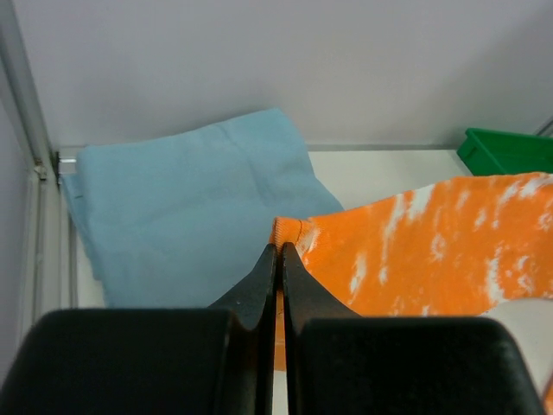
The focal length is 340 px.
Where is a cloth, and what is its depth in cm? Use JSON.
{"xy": [174, 213], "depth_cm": 41.2}
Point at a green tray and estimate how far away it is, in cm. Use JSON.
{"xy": [494, 144], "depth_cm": 82.1}
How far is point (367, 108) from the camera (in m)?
0.639
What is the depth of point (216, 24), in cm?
42.1
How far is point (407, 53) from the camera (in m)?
0.563
